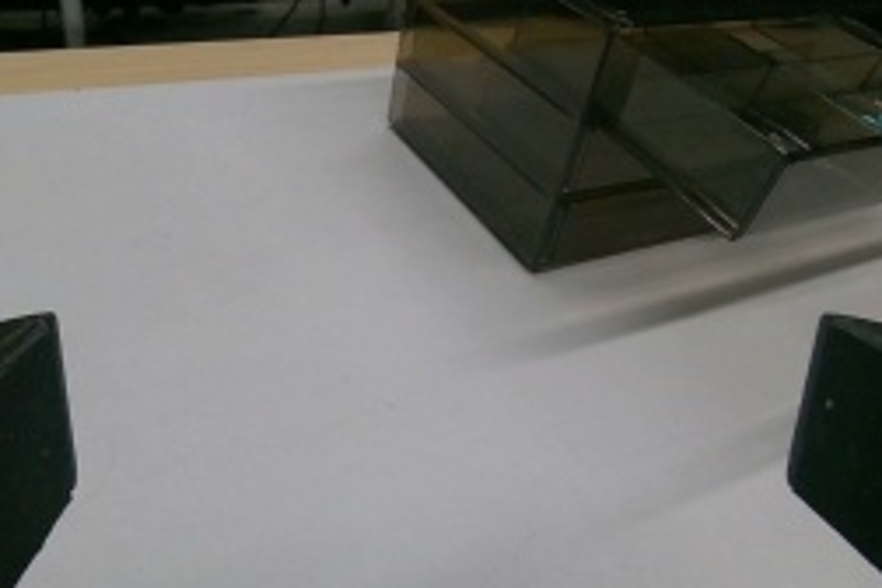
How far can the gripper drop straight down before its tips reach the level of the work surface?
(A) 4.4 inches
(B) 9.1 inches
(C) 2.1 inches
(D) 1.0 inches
A
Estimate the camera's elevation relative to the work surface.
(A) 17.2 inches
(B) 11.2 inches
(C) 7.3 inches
C
